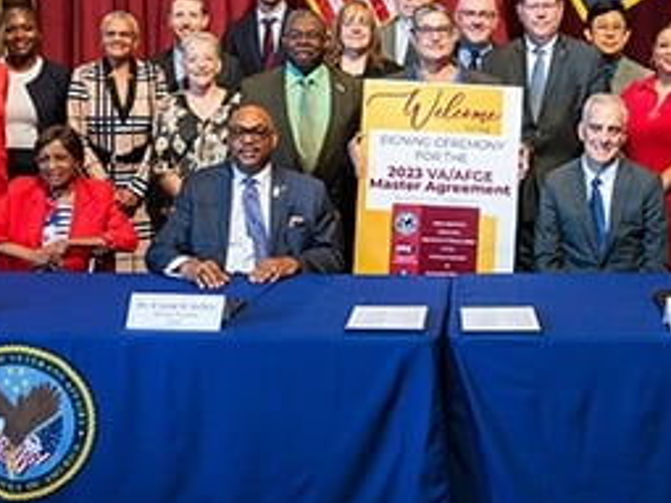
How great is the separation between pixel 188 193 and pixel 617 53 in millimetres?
1814

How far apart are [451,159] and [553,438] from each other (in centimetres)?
140

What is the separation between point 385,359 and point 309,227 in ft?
3.49

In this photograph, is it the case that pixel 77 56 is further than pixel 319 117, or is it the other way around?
pixel 77 56

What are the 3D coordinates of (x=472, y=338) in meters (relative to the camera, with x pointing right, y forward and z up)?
(0.27, 2.96, -0.17)

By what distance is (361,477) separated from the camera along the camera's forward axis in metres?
3.02

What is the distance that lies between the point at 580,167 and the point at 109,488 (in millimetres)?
1634

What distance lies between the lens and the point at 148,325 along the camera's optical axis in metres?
3.08

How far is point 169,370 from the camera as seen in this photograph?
3.03m

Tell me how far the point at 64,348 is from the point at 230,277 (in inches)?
28.2

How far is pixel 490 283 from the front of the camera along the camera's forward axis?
141 inches

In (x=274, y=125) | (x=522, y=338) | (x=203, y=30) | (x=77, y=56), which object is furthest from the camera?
(x=77, y=56)

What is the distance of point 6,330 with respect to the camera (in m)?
3.09

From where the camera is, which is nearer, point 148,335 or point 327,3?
point 148,335

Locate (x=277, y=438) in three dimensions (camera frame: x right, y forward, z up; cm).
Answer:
(-11, 302, -37)

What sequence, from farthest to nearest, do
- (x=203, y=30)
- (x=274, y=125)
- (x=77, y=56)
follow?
(x=77, y=56) → (x=203, y=30) → (x=274, y=125)

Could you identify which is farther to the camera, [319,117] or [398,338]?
[319,117]

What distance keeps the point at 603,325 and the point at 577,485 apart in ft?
1.06

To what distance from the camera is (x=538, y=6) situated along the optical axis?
465 centimetres

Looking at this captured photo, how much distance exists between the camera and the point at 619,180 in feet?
13.1

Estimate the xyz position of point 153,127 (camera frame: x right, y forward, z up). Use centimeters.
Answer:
(-56, 477, 38)

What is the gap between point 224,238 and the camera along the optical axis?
3963mm

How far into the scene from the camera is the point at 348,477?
302cm
